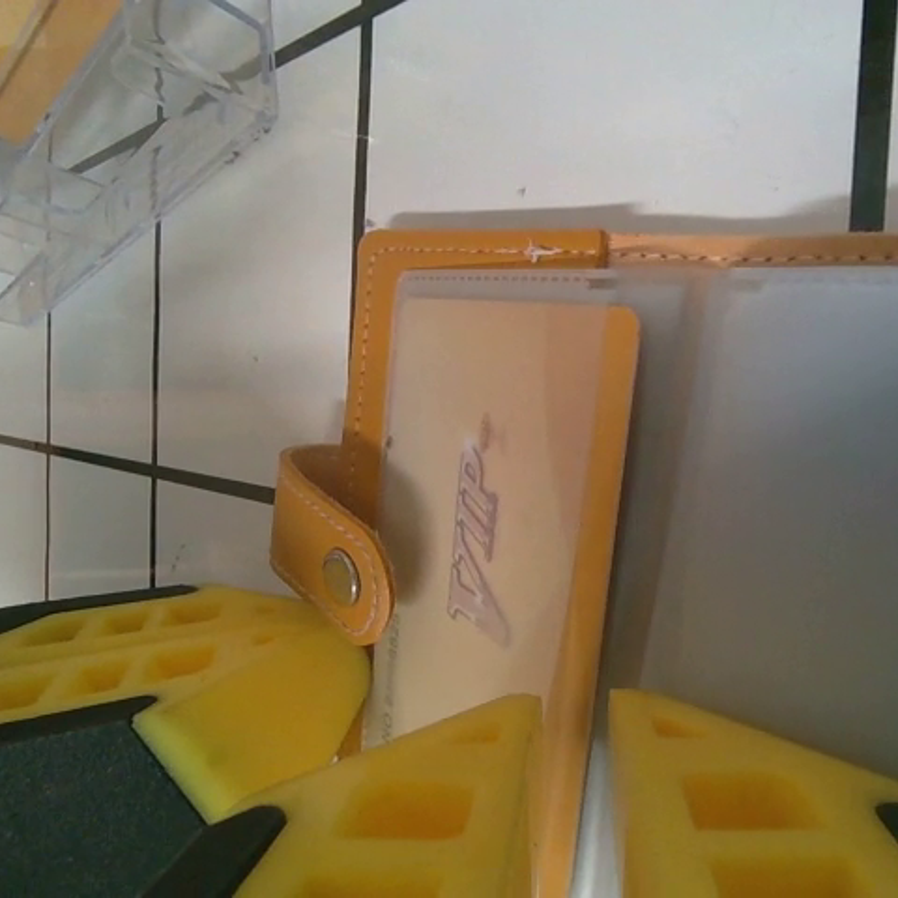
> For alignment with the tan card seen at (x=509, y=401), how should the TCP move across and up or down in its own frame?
The sideways and vertical offset from the gripper's axis to the tan card seen at (x=509, y=401) is 0.9 centimeters to the left and 3.3 centimeters up.
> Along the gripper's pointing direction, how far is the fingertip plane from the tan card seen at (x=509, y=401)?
The tan card seen at (x=509, y=401) is 2.9 centimeters ahead.
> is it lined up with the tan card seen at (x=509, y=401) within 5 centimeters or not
yes
